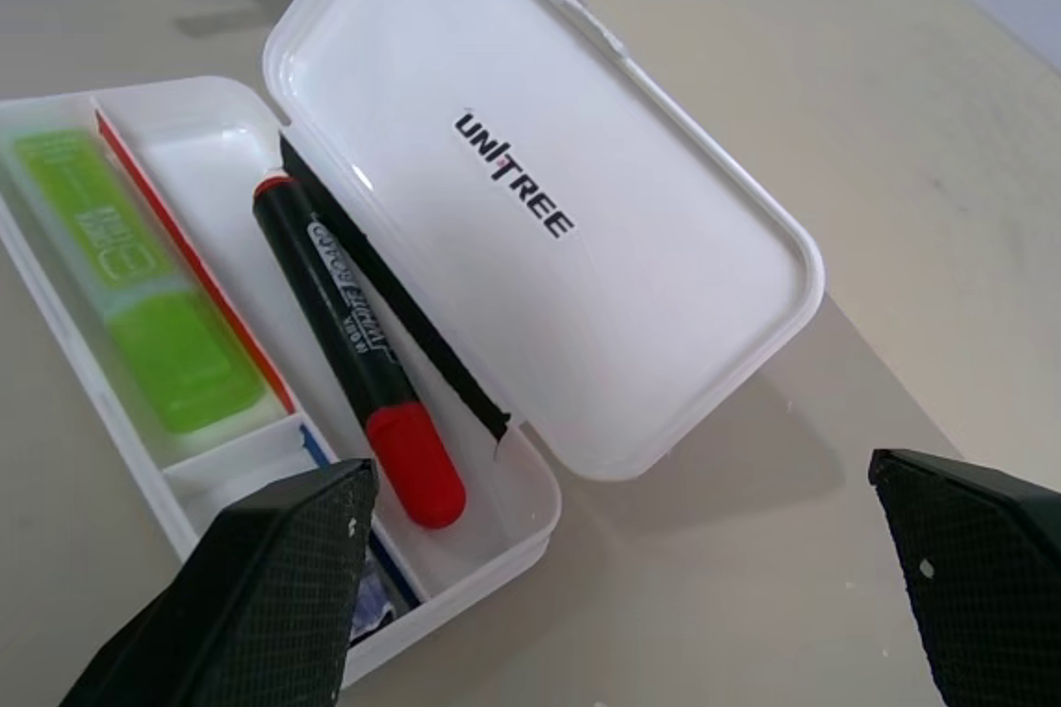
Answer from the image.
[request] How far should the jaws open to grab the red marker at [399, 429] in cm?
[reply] 1.6 centimeters
